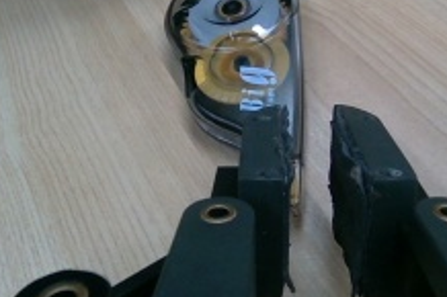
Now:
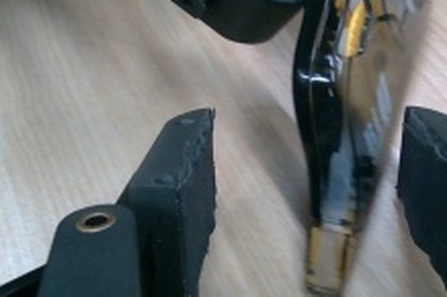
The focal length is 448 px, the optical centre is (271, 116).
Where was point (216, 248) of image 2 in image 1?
hidden
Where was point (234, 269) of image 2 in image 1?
hidden
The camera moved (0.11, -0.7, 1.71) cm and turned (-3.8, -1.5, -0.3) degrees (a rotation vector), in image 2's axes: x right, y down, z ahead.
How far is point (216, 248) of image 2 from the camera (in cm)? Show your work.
In image 1: hidden, so can't triangulate
Depth: about 10.9 cm
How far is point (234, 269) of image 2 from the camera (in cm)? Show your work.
In image 1: hidden, so can't triangulate
Depth: about 10.5 cm
